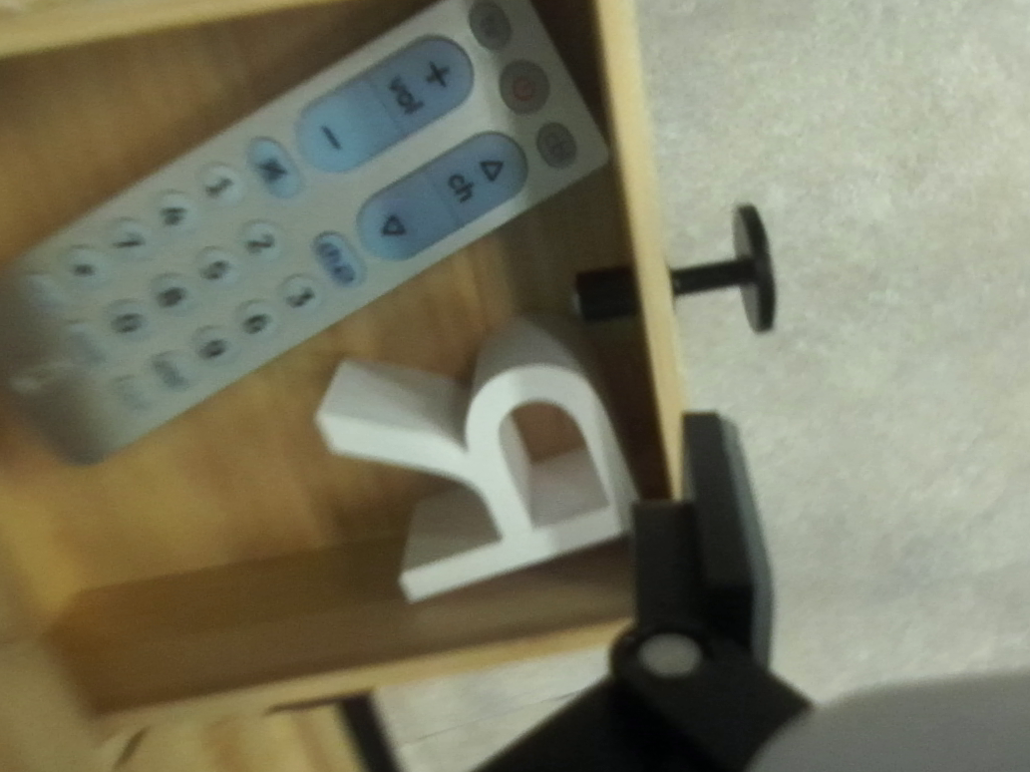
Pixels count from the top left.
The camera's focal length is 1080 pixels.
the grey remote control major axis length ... 15.1 centimetres.
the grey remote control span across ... 4.7 centimetres.
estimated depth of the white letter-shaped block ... 25.0 centimetres.
